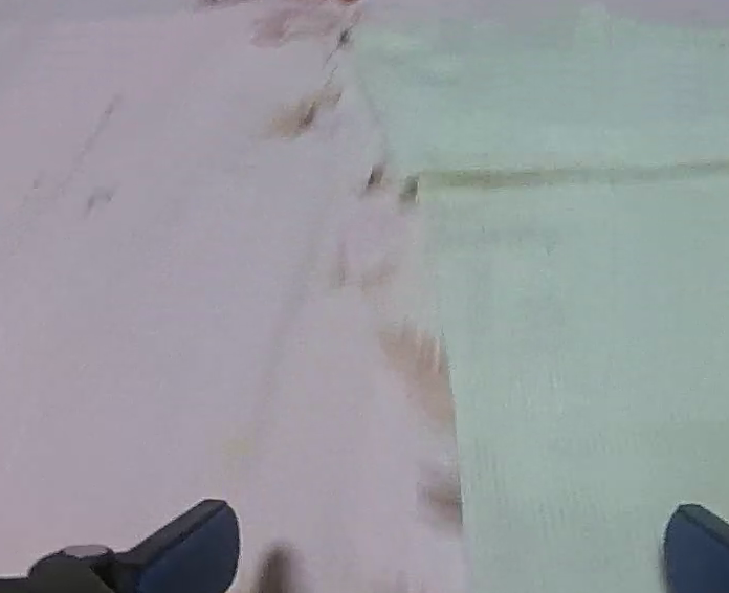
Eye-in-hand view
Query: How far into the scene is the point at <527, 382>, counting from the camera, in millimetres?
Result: 204 mm from the camera.
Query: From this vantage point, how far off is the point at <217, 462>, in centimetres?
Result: Around 19.8 cm.
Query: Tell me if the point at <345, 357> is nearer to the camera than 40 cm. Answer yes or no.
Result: Yes.
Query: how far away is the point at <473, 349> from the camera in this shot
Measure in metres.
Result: Roughly 0.216 m from the viewpoint.
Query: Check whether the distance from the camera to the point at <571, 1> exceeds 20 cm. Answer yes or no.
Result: Yes.
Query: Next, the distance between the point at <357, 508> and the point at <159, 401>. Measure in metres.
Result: The distance is about 0.069 m.
